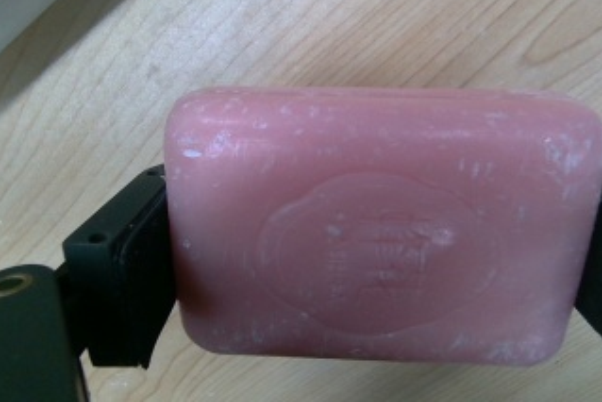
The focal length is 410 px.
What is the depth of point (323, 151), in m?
0.07
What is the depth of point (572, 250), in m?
0.07
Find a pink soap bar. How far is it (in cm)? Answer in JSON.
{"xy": [384, 208], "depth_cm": 6.9}
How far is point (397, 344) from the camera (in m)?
0.08
